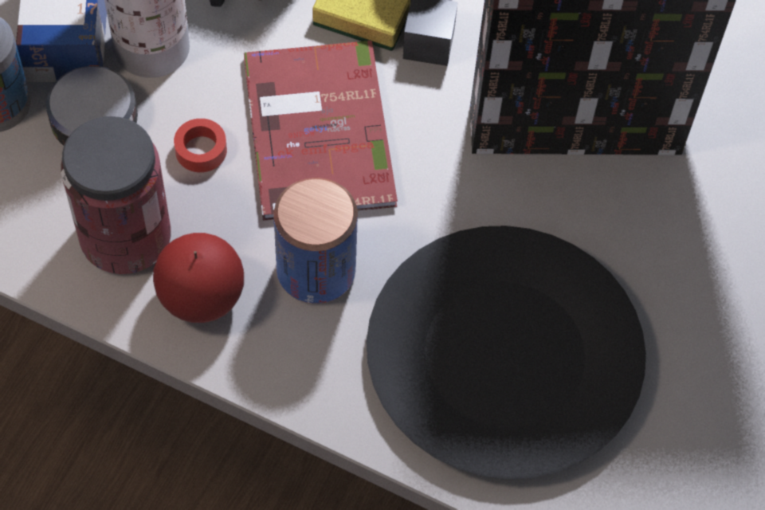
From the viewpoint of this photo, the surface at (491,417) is 1.49 m away.
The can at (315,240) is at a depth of 1.45 m.
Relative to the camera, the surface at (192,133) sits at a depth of 1.62 m.
